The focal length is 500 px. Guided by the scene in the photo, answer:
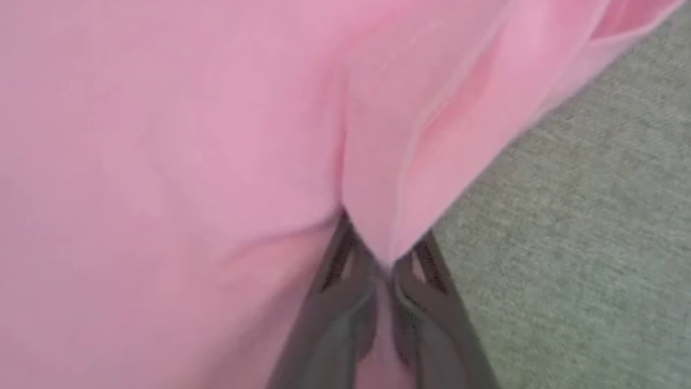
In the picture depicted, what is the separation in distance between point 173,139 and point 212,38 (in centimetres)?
2.4

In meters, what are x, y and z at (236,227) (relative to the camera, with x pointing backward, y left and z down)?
(-0.100, 0.022, 0.007)

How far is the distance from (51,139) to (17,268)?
0.088 ft

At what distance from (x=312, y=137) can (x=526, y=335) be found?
0.059 m

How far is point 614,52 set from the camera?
10.2cm

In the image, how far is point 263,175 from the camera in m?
0.102

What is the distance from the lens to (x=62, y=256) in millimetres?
102

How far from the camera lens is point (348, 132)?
0.100m

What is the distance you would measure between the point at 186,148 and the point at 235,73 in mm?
19

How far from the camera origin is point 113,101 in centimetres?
10.6

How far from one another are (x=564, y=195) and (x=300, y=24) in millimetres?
67

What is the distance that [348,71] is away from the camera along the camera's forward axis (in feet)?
0.345

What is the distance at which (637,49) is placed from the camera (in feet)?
0.347

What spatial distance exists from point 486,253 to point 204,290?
0.187 feet

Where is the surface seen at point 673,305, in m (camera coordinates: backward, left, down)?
(-0.100, -0.067, 0.023)

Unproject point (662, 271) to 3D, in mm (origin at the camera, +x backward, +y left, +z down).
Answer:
(-100, -65, 16)

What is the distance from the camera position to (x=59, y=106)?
10.6 centimetres

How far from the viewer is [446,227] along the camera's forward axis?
104mm
